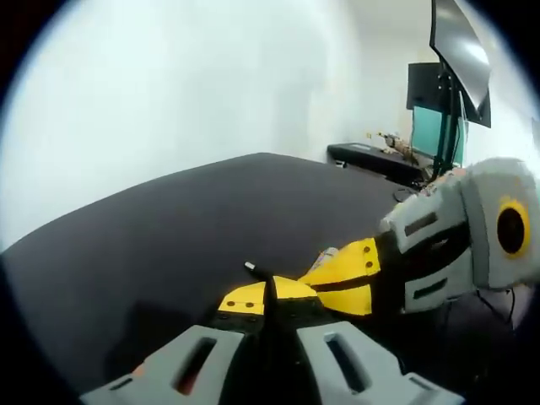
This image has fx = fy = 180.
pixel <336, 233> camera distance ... 200 millimeters
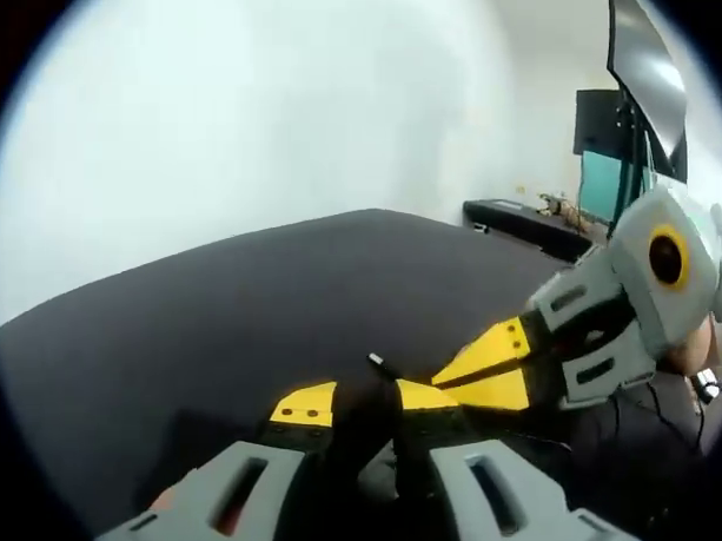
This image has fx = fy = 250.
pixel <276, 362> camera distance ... 148 millimeters
